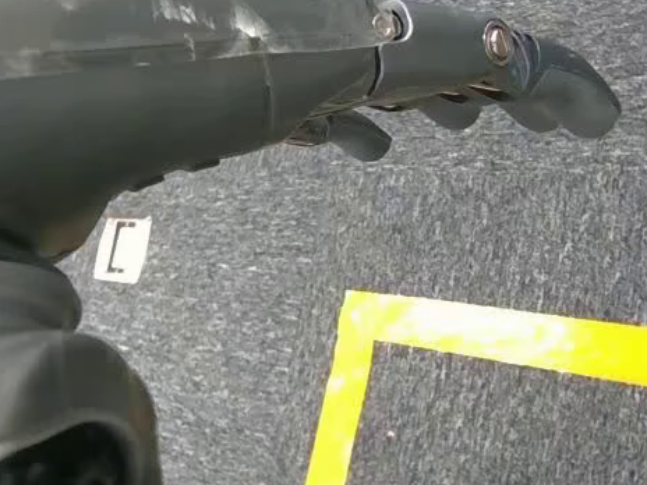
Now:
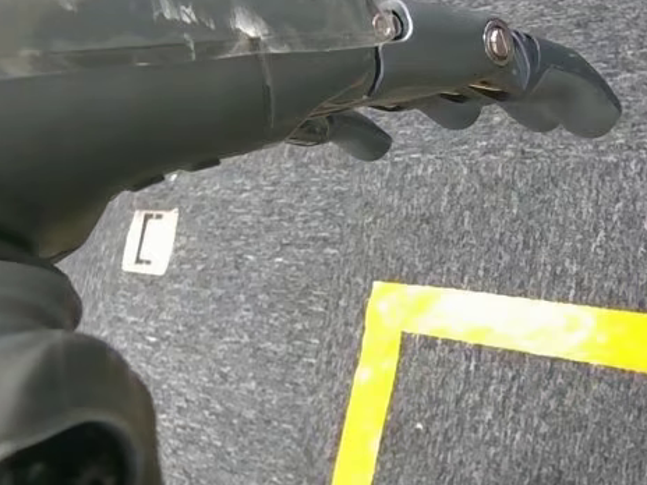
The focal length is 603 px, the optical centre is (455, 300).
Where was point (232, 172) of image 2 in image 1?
[205, 180]
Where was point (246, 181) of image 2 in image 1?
[220, 190]
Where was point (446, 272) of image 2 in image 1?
[418, 281]
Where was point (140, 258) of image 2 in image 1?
[112, 266]
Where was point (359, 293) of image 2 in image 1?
[331, 302]
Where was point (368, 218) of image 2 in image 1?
[341, 227]
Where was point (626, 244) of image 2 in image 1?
[593, 255]
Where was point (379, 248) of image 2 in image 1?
[352, 258]
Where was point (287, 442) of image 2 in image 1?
[260, 451]
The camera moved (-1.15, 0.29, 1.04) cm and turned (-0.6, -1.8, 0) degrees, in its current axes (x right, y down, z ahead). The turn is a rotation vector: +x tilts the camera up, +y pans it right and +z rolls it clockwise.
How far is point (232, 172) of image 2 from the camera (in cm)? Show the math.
Same point in image 1: (205, 180)
Lens distortion: small
Corrected for the turn = (205, 180) rotated by (0.6, 1.8, 0) degrees = (226, 175)
Disparity in x = 226 - 232 = -6 px, too small to triangulate
Depth: about 93.6 cm
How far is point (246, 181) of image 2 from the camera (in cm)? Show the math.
Same point in image 1: (220, 190)
Lens distortion: small
Corrected for the turn = (220, 190) rotated by (0.6, 1.8, 0) degrees = (241, 185)
Disparity in x = 241 - 246 = -5 px, too small to triangulate
Depth: about 91.5 cm
